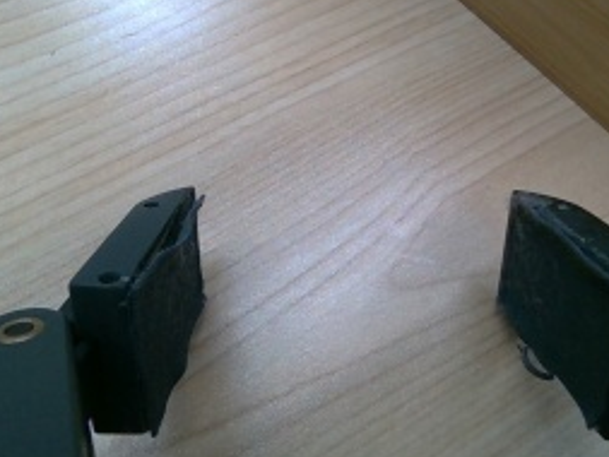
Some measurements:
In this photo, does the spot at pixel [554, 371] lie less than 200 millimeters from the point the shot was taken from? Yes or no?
Yes.

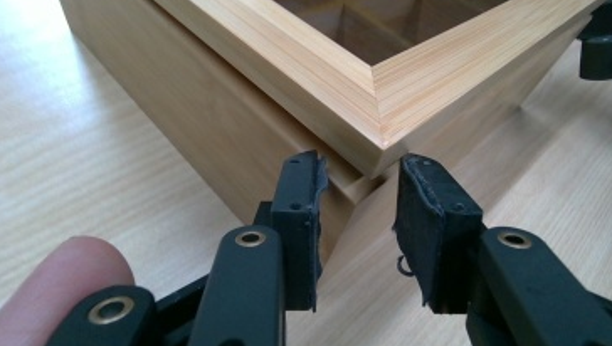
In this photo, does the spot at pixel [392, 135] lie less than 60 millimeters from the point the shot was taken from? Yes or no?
No.

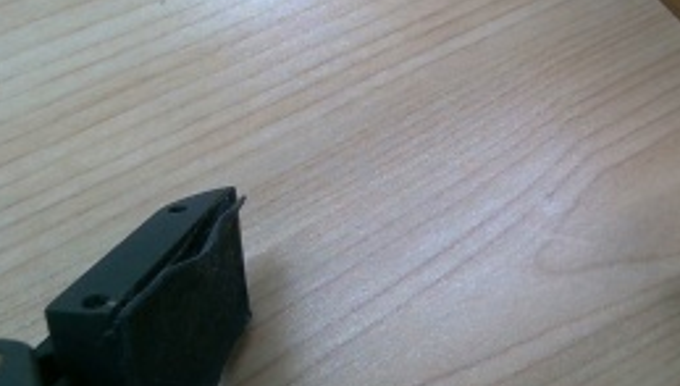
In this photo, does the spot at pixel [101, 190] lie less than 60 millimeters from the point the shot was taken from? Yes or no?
No.

